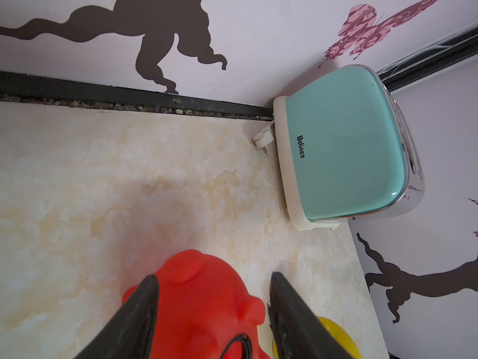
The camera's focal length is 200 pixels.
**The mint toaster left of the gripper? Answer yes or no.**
no

